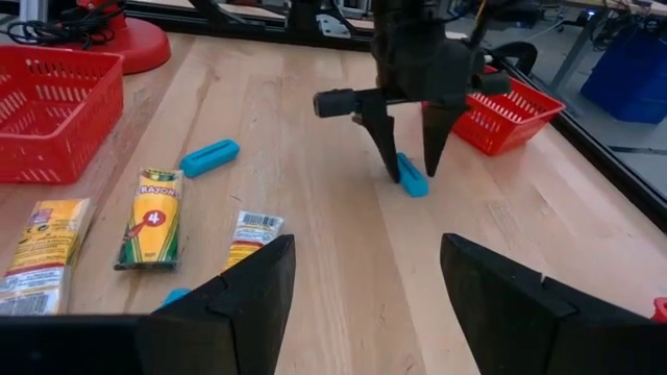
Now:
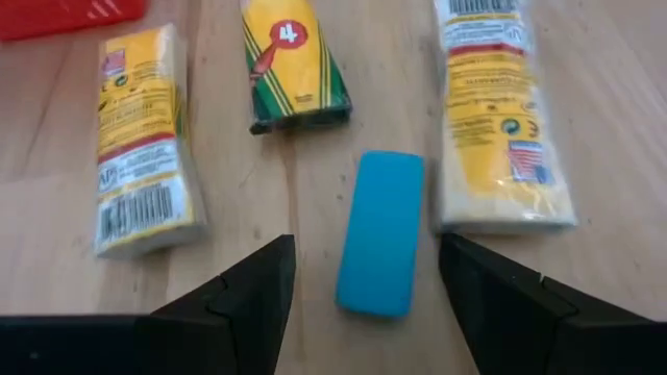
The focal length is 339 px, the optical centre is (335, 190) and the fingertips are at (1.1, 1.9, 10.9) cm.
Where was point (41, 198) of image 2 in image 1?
out of view
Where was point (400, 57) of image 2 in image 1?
[221, 237]
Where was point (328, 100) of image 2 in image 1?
[163, 257]
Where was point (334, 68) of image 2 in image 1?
[174, 240]
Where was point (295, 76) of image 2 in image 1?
[149, 241]
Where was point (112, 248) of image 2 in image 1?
out of view
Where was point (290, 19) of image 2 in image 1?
[158, 210]
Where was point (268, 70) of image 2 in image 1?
[135, 236]
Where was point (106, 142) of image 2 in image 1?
[17, 263]
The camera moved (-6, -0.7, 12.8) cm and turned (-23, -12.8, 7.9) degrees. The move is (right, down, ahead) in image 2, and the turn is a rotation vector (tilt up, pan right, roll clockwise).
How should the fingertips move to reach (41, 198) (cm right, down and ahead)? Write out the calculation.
Match in image 1: out of view, so can't triangulate
Depth ≈ 14.0 cm
Right of the camera ≈ -12.3 cm
Down from the camera ≈ 0.3 cm
Offset = (right, down, depth) - fingertips = (-12.3, 0.3, 14.0) - (1.1, 1.9, 10.9) = (-13.4, -1.6, 3.1) cm
Is that point where the fingertips would close? no
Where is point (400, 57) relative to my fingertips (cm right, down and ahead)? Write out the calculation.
Match in image 1: (221, 237)
Lens distortion: small
With the camera's turn undone = (221, 237) rotated by (23, 12.8, -7.9) degrees = (298, 109)
Shift in x = 298 - 400 = -102 px
Pixels from centre = 298 - 335 = -37 px
Depth = (focal length × move right - pixels from centre × move ahead) / shift = (339 × (-6) - (-37) × 12.8) / (-102) = (-2034 - (-473.6)) / (-102) = -1560.4 / (-102) = 15.3 cm
Right of the camera = (x - centre x) × depth / focal length = (400 - 335) × 15.3 / 339 = 2.9 cm
Down from the camera = (y - centre y) × depth / focal length = (57 - 190) × 15.3 / 339 = -6.0 cm
Offset = (right, down, depth) - fingertips = (2.9, -6.0, 15.3) - (1.1, 1.9, 10.9) = (1.8, -7.9, 4.4) cm
Is that point where the fingertips would close? no
